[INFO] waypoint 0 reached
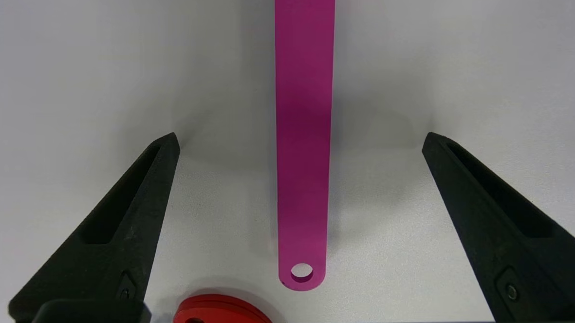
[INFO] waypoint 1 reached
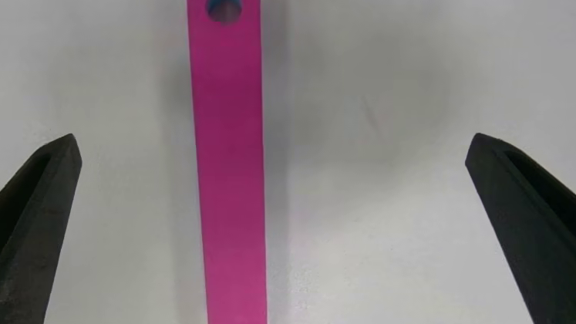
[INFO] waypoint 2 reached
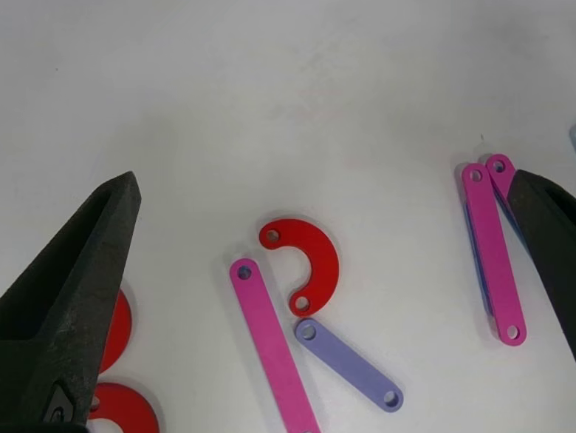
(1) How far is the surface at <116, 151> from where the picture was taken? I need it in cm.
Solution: 33.2 cm.
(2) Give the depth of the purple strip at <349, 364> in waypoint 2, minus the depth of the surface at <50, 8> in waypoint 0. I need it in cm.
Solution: 20.9 cm.
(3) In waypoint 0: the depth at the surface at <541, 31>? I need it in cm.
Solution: 11.9 cm.
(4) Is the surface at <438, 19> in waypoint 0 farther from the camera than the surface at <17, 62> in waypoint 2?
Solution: No.
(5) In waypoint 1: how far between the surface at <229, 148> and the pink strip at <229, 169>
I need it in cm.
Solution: 0.7 cm.
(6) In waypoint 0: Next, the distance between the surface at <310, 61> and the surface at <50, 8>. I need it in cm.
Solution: 10.0 cm.
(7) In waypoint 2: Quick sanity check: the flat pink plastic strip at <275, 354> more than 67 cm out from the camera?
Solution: No.
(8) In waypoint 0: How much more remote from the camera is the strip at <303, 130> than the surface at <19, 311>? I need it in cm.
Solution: 4.7 cm.
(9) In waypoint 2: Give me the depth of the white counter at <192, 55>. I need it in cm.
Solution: 34.7 cm.
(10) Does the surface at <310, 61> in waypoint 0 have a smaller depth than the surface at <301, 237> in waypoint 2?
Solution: Yes.
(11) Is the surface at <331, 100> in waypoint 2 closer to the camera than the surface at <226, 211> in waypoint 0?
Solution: No.
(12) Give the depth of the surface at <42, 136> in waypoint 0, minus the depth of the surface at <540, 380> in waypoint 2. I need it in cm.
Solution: -21.0 cm.
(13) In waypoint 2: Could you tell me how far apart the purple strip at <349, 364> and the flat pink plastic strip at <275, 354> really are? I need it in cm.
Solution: 5.2 cm.
